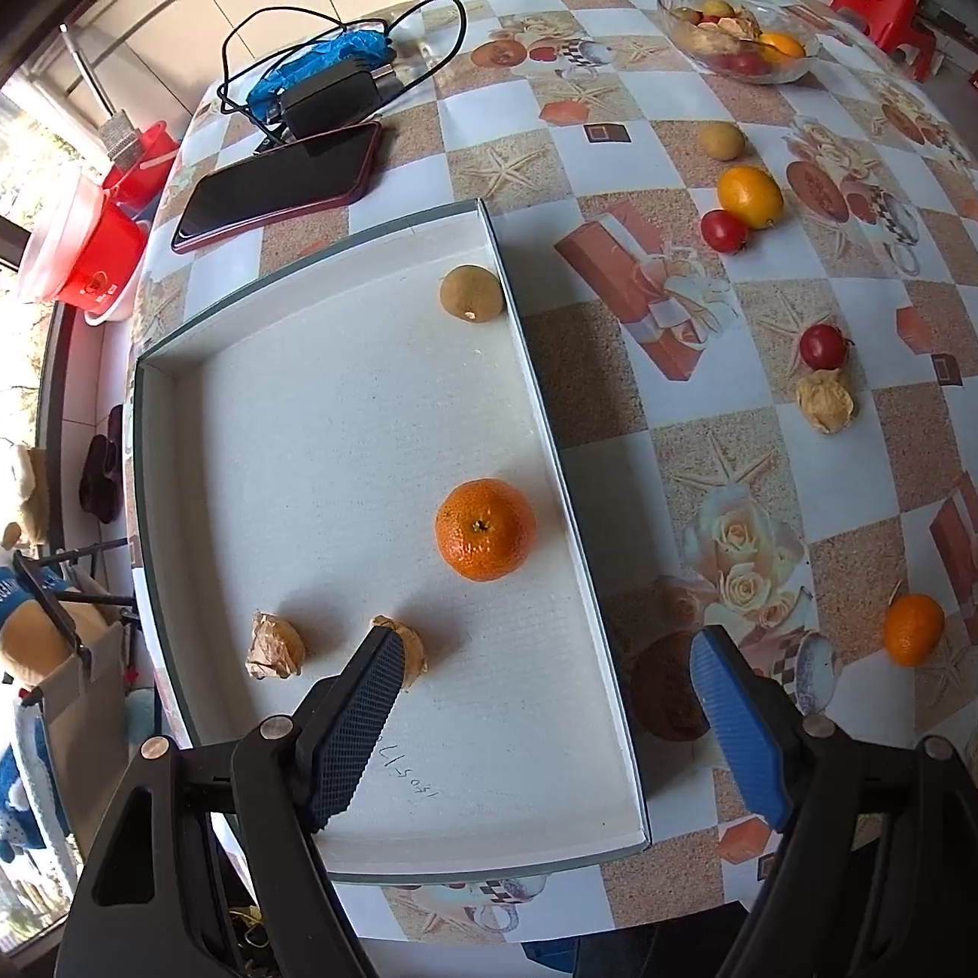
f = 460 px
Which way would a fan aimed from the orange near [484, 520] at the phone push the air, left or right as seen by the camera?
Left
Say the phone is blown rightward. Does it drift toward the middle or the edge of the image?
The middle
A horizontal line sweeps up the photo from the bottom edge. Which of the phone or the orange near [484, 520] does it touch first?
The orange
